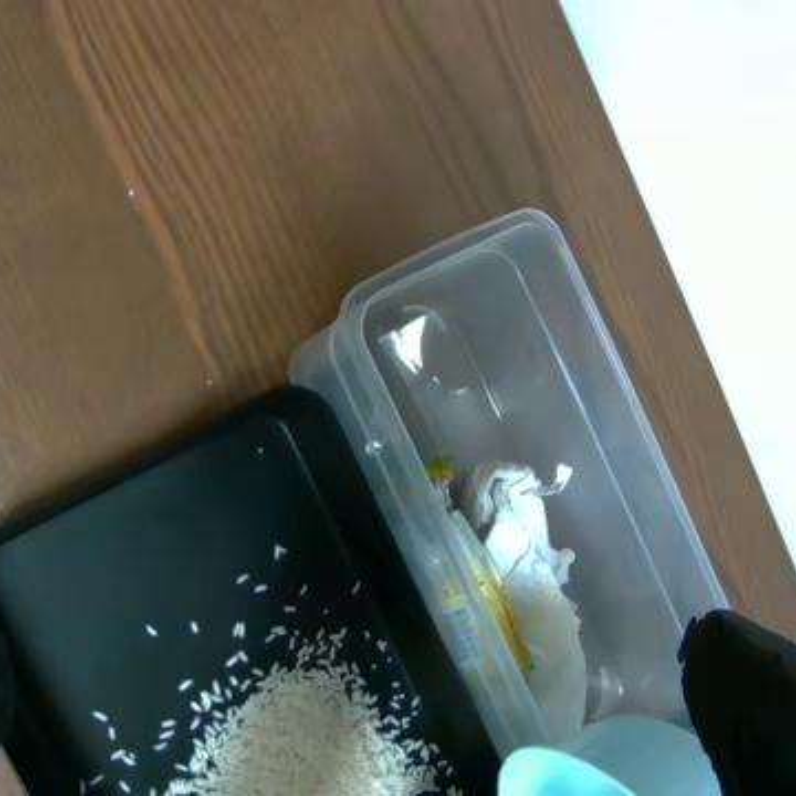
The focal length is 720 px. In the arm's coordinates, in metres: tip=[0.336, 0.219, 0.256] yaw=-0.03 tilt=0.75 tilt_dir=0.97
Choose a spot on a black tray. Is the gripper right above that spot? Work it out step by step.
Black tray: at (118, 578)
Going straight down, the gripper lands at: (75, 550)
Error right in the picture ~ 0.019 m
Error up in the picture ~ -0.012 m
Picture right, in the arm's axes = (cos(yaw), sin(yaw)) = (cos(-0.03), sin(-0.03)) = (1.000, -0.030)
Picture up, in the arm's axes = (-sin(yaw), cos(yaw)) = (0.030, 1.000)
Move = error right * picture right + error up * picture up = 0.019 * (1.000, -0.030) + (-0.012) * (0.030, 1.000) = (0.019, -0.013) m
Goal = tip + move = (0.336, 0.219) + (0.019, -0.013) = (0.355, 0.206) m
Length of the move = sqrt(0.019**2 + (-0.013)**2) = 0.023 m
Lined up (within 0.02 m)? 0.023 >= 0.02, so no
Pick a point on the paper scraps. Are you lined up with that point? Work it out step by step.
Paper scraps: at (525, 520)
Going straight down, the gripper lands at: (75, 550)
Error right in the picture ~ 0.224 m
Error up in the picture ~ 0.016 m
Picture right, in the arm's axes = (cos(yaw), sin(yaw)) = (cos(-0.03), sin(-0.03)) = (1.000, -0.030)
Picture up, in the arm's axes = (-sin(yaw), cos(yaw)) = (0.030, 1.000)
Move = error right * picture right + error up * picture up = 0.224 * (1.000, -0.030) + 0.016 * (0.030, 1.000) = (0.224, 0.009) m
Goal = tip + move = (0.336, 0.219) + (0.224, 0.009) = (0.560, 0.228) m
Length of the move = sqrt(0.224**2 + 0.009**2) = 0.224 m
Lined up (within 0.02 m)? 0.224 >= 0.02, so no
